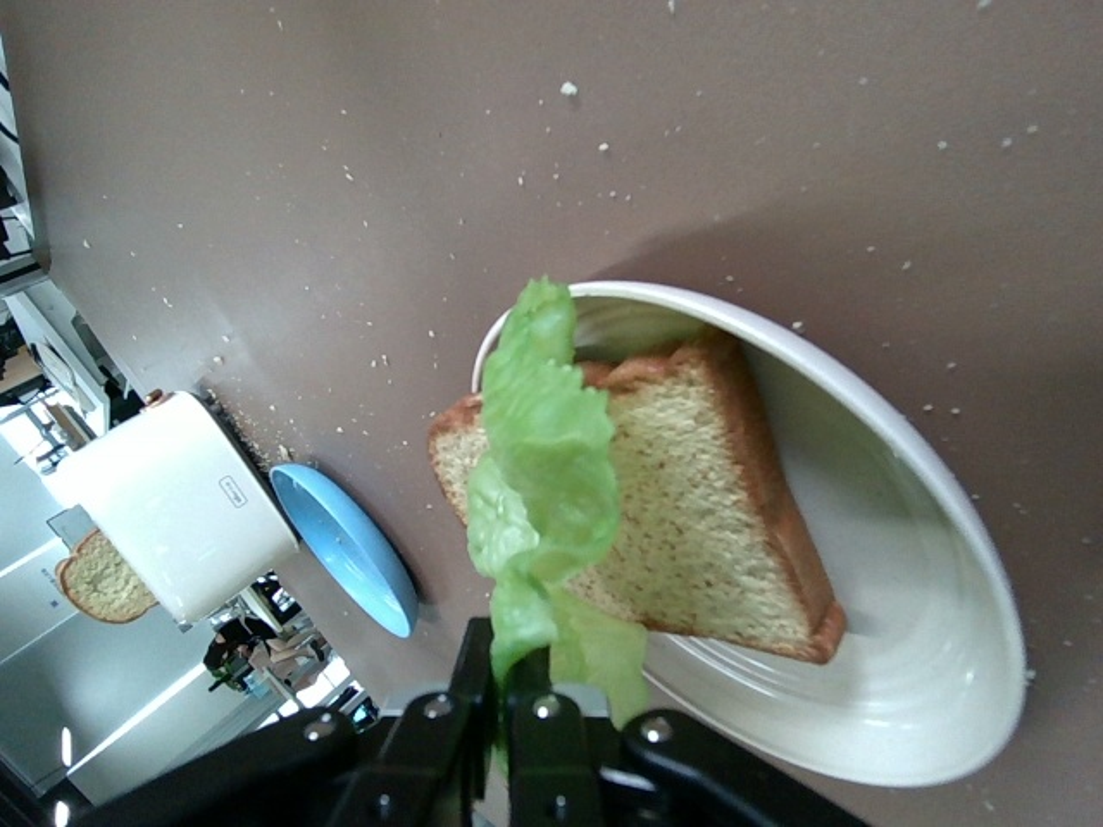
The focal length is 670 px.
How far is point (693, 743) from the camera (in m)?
0.106
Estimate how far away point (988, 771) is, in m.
0.220
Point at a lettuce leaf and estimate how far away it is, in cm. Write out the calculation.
Pixel: (542, 490)
Endpoints: (469, 517), (617, 493)
Span in the image = √((617 - 469)² + (517 - 493)²) = 150 px
Real span ≈ 3.7 cm
Distance from the camera = focal length × real span / span in the image = 670 × 3.7 / 150 = 16.5 cm
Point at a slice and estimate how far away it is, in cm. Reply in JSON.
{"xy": [714, 559], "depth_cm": 21.1}
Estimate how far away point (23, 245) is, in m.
1.046
